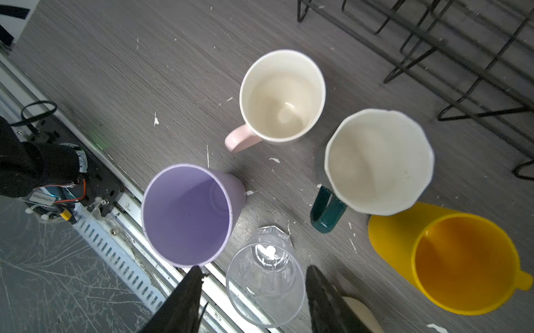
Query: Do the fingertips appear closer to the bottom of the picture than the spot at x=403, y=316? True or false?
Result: False
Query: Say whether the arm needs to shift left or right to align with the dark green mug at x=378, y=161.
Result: Right
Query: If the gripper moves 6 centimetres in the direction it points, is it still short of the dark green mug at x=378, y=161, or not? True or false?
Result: True
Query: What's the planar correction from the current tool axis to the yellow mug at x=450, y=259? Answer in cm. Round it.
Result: Right 22 centimetres, down 9 centimetres
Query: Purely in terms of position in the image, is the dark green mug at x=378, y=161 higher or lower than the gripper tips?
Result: Higher
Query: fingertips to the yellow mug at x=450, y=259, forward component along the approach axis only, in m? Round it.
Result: ~0.08 metres
